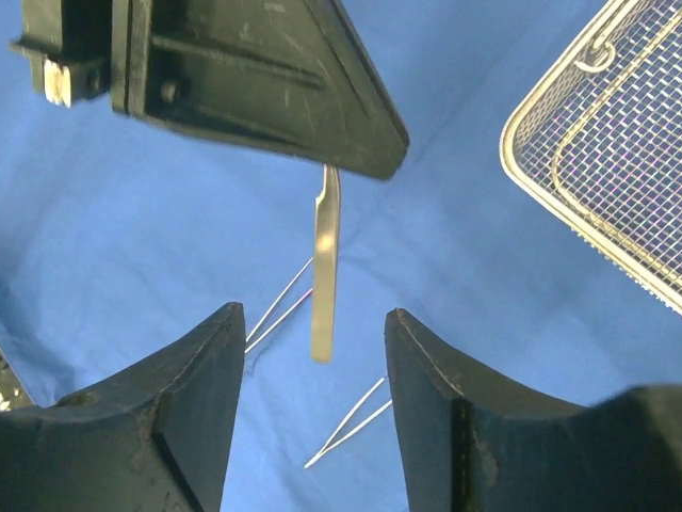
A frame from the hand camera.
Estimate depth: pixel [413, 257]. (Unit: centimeters) Digits only. -> 33
Estimate depth: pixel [194, 132]. (Unit: centimeters) Digits only. -> 14
Estimate depth: pixel [363, 136]. (Unit: centimeters) Digits only. -> 14
Estimate depth: pixel [302, 342]. (Unit: centimeters) Digits only. -> 36
